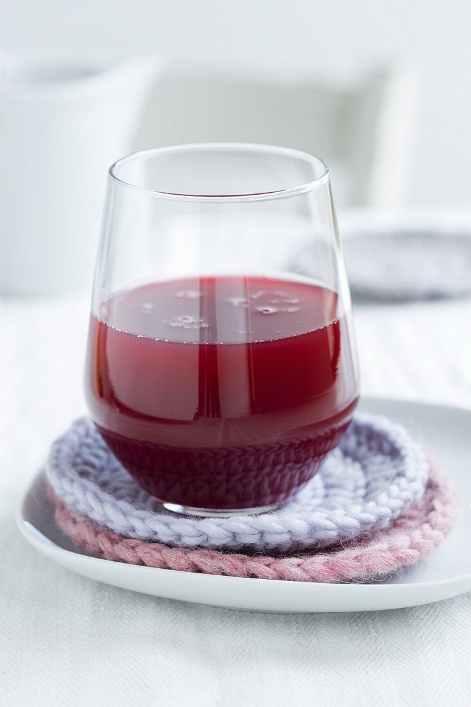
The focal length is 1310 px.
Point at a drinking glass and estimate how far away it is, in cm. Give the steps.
Location: (222, 326)
Opposite edges: (216, 143), (224, 513)
Apparent size = √((224 − 216)² + (513 − 143)²) = 370 px
True size ≈ 11.5 cm
Distance = focal length × true size / apparent size = 1310 × 11.5 / 370 = 40.7 cm
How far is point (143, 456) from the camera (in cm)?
40.7
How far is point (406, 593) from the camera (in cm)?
37.0
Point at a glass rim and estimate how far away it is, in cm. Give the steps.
Location: (229, 148)
Opposite edges: (108, 170), (329, 171)
Apparent size = √((329 − 108)² + (171 − 170)²) = 221 px
True size ≈ 7.0 cm
Distance = focal length × true size / apparent size = 1310 × 7.0 / 221 = 41.5 cm
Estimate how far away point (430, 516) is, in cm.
40.5
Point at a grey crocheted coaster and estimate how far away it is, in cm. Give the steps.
Location: (301, 524)
Opposite edges: (60, 496), (422, 490)
Apparent size = √((422 − 60)² + (496 − 490)²) = 362 px
True size ≈ 11.5 cm
Distance = focal length × true size / apparent size = 1310 × 11.5 / 362 = 41.6 cm
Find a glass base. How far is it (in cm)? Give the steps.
Location: (217, 511)
Opposite edges: (162, 507), (276, 510)
Apparent size = √((276 − 162)² + (510 − 507)²) = 114 px
True size ≈ 3.6 cm
Distance = focal length × true size / apparent size = 1310 × 3.6 / 114 = 41.4 cm
